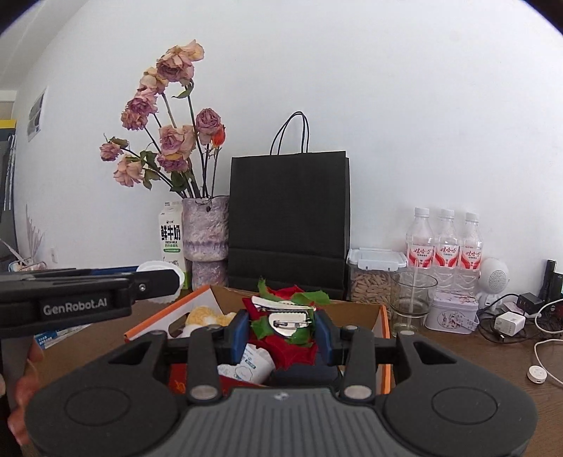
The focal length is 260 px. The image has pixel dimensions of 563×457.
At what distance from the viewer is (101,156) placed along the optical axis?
52.7 cm

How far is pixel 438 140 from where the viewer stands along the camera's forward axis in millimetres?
470

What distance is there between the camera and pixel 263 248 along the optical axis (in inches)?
21.37

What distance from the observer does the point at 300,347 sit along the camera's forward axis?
0.418 feet

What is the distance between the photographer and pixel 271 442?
4.0cm

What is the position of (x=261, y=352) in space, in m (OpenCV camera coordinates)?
(-0.026, 0.120, 0.304)

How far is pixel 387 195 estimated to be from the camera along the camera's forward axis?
54.0 centimetres

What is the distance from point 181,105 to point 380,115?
56.6 cm

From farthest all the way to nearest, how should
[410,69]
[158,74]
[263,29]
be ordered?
[263,29] → [410,69] → [158,74]

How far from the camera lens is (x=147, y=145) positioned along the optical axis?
728 mm

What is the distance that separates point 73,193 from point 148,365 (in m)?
1.353

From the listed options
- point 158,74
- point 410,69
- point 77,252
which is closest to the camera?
point 158,74

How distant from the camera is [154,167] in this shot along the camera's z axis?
0.573 metres

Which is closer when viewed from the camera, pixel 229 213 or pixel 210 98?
pixel 229 213

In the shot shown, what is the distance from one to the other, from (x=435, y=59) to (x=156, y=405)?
74.1 cm

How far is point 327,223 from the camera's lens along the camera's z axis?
0.481 m

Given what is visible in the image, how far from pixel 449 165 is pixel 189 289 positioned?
71.5cm

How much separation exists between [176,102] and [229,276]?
0.561 metres

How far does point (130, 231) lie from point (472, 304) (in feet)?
3.348

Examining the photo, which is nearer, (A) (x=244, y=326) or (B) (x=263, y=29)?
(A) (x=244, y=326)

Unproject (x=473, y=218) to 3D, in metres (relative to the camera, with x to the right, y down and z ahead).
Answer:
(0.411, -0.076, 0.451)

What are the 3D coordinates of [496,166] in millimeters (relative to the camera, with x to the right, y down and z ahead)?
(498, -205, 430)
